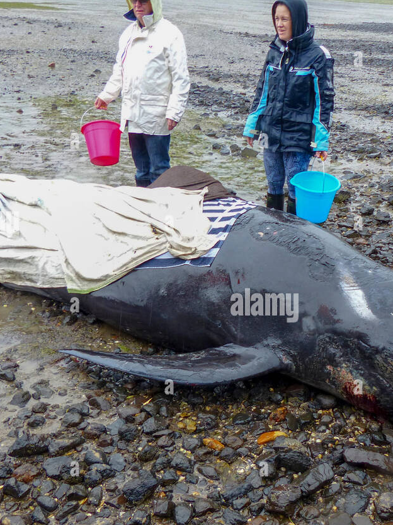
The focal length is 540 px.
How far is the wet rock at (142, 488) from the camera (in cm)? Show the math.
Endpoints: (126, 498), (155, 477)
True size ≈ 24.9 cm
Apparent size = √((155 - 126)² + (498 - 477)²) = 36 px
Distance from the camera = focal length × true size / apparent size = 540 × 24.9 / 36 = 373.5 cm
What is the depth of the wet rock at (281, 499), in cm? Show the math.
Endpoints: (267, 497), (300, 497)
True size ≈ 23.1 cm
Apparent size = 300 - 267 = 33 px
Distance from the camera = focal length × true size / apparent size = 540 × 23.1 / 33 = 378.0 cm
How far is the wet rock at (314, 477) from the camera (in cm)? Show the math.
Endpoints: (300, 489), (332, 468)
True size ≈ 27.1 cm
Apparent size = √((332 - 300)² + (489 - 468)²) = 38 px
Distance from the camera = focal length × true size / apparent size = 540 × 27.1 / 38 = 385.1 cm
